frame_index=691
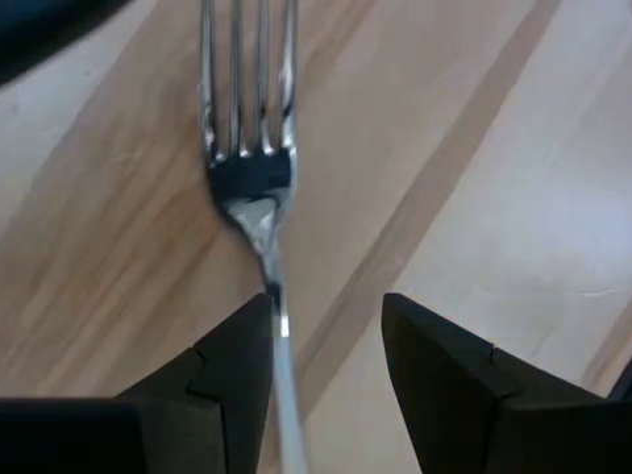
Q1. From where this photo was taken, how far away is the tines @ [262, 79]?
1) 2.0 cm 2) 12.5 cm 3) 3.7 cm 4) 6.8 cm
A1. 2

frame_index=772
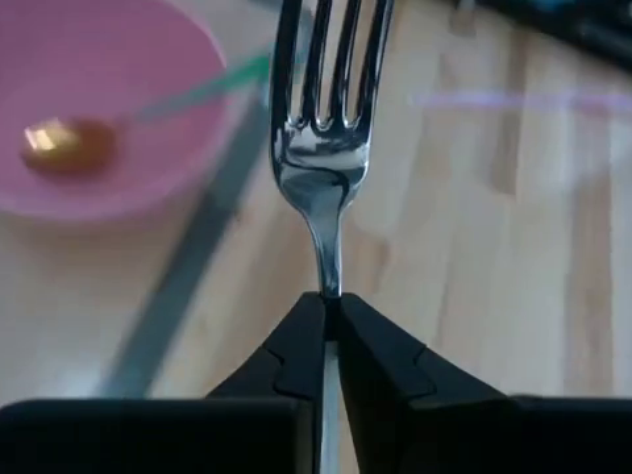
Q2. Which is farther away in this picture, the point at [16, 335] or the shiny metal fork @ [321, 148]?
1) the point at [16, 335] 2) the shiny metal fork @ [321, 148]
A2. 1

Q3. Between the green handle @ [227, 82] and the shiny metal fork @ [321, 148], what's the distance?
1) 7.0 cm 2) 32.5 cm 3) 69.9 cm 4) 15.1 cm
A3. 4

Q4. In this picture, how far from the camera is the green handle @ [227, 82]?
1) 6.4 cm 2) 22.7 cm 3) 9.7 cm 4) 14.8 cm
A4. 2

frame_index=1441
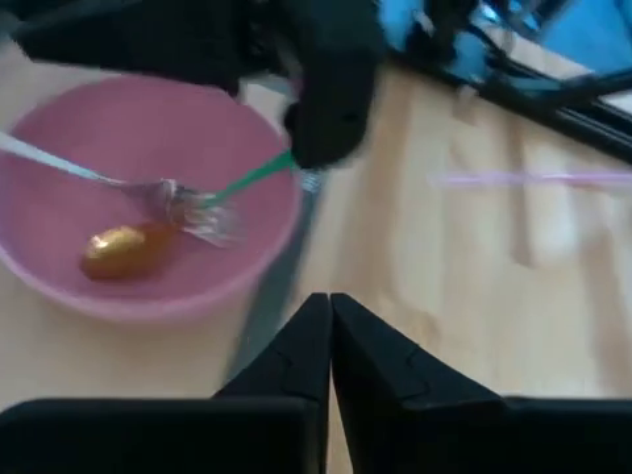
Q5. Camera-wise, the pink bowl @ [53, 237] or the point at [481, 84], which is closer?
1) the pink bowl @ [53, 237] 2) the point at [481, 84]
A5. 1

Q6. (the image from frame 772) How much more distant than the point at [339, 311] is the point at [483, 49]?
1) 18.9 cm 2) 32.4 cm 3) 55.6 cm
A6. 2

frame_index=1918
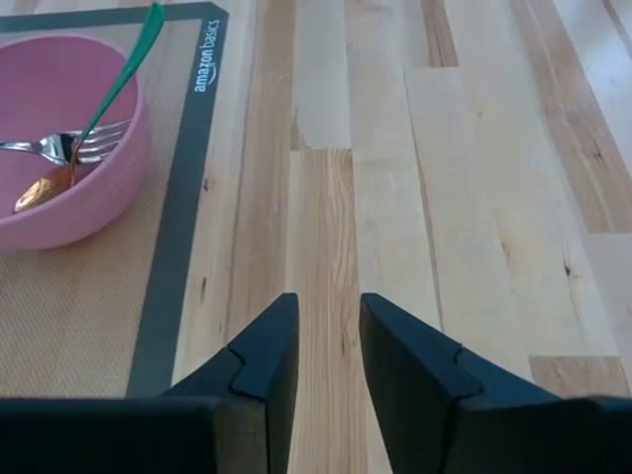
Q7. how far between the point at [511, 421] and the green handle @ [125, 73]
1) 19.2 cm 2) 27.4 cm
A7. 2

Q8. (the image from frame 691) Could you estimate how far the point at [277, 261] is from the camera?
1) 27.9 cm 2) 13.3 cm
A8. 2

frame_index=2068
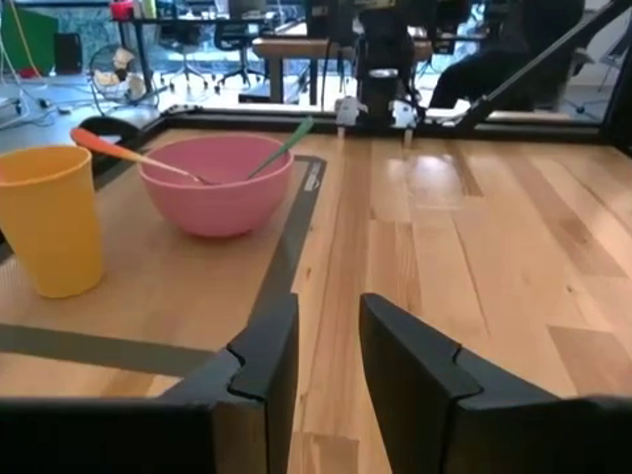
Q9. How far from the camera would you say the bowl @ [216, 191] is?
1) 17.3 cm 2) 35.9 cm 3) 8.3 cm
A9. 2

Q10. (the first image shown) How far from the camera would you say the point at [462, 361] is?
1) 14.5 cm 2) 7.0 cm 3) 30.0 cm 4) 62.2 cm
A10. 2

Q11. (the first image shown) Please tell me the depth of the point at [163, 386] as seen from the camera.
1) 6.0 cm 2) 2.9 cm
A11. 1

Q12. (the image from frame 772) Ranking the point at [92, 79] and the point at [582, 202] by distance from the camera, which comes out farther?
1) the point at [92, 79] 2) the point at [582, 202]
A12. 2

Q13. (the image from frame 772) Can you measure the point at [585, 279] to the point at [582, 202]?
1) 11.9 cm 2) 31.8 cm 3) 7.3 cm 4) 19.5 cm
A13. 3

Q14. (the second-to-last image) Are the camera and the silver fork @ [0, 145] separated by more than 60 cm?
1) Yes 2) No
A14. 2

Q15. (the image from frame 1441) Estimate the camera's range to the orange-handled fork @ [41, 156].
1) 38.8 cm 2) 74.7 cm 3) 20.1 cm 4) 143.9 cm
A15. 3

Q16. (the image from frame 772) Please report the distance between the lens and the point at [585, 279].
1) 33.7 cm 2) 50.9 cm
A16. 1

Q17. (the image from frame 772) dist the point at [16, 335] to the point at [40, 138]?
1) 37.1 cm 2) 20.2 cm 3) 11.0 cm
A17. 3

